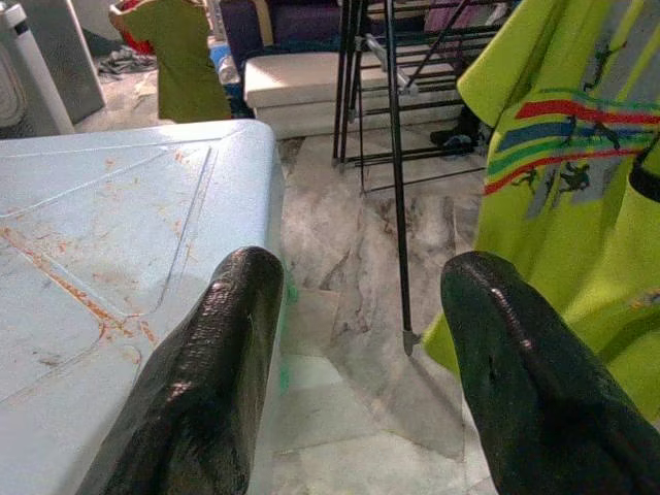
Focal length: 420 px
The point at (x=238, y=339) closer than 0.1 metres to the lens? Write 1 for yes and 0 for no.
1
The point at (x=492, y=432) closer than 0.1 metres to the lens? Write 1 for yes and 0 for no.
1
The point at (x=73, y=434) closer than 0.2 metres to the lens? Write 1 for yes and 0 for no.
1
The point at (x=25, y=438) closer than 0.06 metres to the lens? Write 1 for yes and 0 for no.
0
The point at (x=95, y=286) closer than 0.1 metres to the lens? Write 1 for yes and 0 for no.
0
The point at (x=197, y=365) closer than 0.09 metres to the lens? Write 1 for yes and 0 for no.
1
